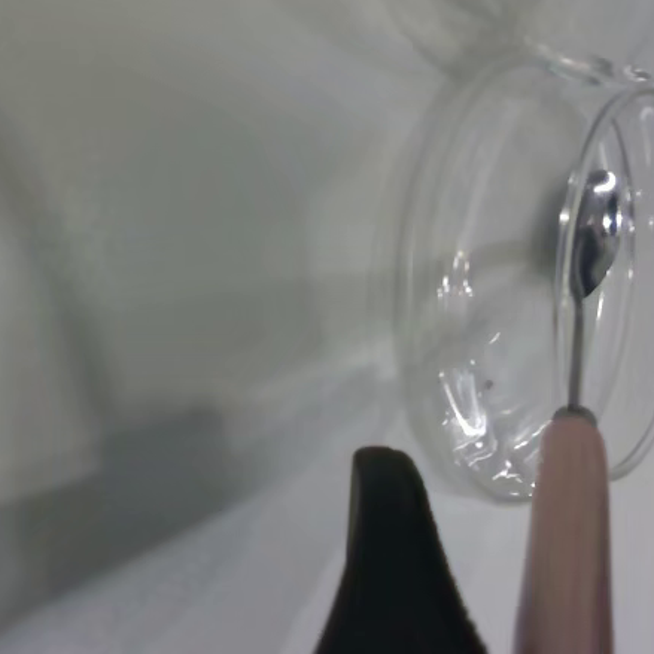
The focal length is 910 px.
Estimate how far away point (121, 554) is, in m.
0.123
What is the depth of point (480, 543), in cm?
19.7
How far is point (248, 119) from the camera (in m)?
0.135
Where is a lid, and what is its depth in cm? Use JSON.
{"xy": [514, 146], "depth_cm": 19.5}
